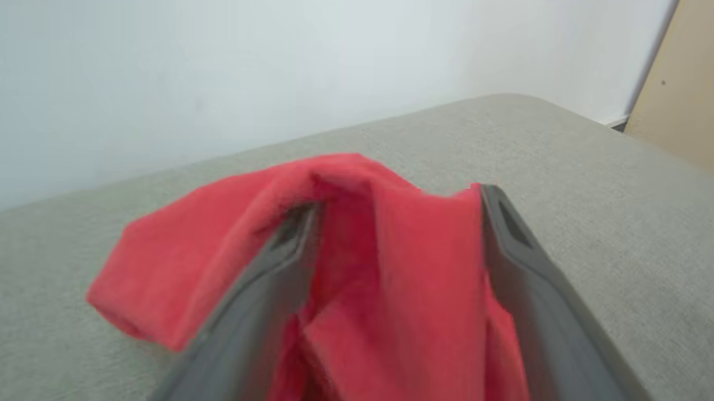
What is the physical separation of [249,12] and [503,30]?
489mm

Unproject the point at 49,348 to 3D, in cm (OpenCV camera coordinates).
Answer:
(-15.5, 7.5, 20.1)

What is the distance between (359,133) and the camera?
426 millimetres

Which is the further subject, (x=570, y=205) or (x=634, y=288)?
(x=570, y=205)

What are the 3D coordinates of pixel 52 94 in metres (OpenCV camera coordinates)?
(-0.326, -0.114, 0.420)

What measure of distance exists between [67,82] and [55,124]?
0.165ft

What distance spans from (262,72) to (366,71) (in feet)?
0.547

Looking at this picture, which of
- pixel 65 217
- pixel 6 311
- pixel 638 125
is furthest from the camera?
pixel 638 125

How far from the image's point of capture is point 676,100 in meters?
0.997

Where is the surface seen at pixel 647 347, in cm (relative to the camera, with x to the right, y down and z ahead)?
(18.1, 9.3, 21.7)

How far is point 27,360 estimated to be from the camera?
7.69 inches

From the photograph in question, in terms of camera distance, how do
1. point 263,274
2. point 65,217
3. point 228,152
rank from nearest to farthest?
point 263,274
point 65,217
point 228,152

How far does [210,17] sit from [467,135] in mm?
337

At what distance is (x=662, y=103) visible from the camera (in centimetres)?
103.1

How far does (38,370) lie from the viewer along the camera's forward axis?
7.54 inches

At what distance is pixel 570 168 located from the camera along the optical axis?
0.380 m

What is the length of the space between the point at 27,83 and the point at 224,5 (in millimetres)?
221

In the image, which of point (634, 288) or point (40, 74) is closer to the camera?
point (634, 288)

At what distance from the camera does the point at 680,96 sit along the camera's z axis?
3.242 ft

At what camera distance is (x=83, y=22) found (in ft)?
1.313

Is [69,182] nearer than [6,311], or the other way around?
[6,311]

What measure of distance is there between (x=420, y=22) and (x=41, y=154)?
54.1 cm

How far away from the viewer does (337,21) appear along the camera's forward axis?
0.534m
